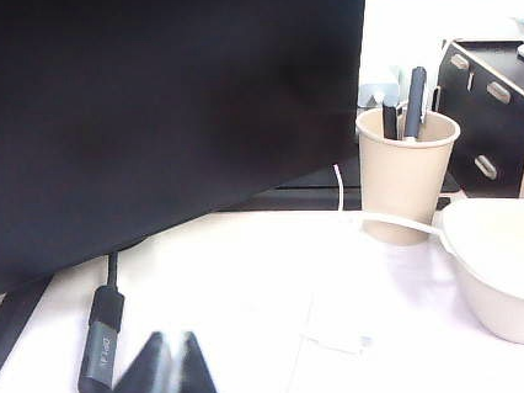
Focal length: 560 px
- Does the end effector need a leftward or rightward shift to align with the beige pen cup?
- Right
